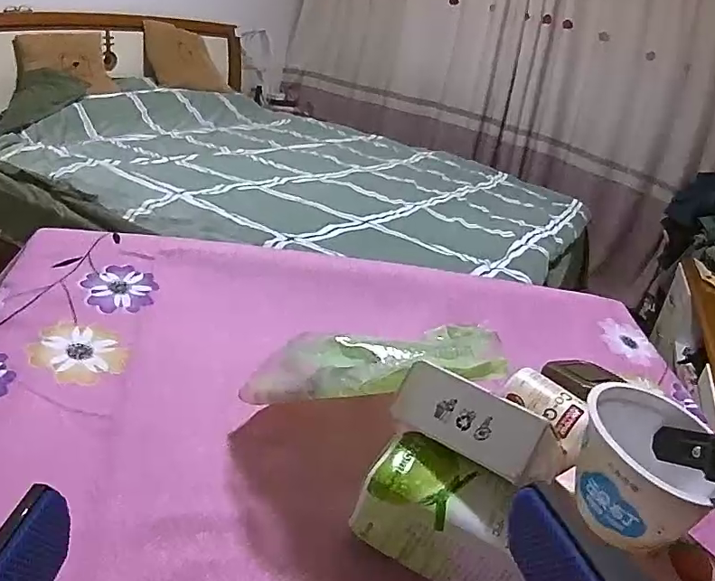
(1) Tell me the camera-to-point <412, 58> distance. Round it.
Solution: 3.2 m.
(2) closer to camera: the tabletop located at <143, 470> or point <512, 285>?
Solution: The tabletop located at <143, 470>.
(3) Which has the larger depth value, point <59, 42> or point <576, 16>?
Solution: Point <576, 16>.
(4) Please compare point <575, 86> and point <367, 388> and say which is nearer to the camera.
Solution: Point <367, 388>.
